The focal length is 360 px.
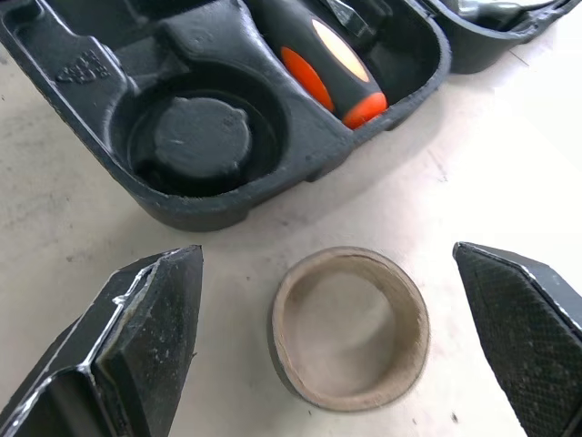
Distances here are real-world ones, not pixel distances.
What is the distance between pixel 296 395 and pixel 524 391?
0.222 feet

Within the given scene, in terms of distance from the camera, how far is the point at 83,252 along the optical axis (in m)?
0.12

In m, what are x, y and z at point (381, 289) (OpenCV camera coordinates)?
(0.034, 0.025, 0.131)

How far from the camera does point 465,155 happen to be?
164mm

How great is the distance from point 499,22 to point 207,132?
0.506 ft

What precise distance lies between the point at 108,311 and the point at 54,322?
2.81 inches

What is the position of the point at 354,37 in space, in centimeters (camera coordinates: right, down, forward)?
(3.0, -8.1, 15.8)

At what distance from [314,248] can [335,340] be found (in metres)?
0.03

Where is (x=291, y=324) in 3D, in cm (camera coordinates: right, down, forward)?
(0.1, 3.5, 12.2)

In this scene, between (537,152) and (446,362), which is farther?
(537,152)

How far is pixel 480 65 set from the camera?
0.17 meters

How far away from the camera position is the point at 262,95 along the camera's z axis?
134 millimetres

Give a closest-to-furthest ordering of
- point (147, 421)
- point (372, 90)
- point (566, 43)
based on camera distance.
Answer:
point (147, 421) → point (372, 90) → point (566, 43)

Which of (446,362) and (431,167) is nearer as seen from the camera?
(446,362)

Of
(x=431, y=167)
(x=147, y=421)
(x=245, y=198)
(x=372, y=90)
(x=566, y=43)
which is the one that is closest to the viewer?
(x=147, y=421)

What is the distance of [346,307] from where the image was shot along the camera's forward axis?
0.420 feet

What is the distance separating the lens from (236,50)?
136mm

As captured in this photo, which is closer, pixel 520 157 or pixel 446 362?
pixel 446 362

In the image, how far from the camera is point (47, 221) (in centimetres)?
12.7

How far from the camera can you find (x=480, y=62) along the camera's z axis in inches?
6.71

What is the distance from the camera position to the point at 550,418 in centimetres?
6.4

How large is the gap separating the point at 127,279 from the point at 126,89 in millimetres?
81
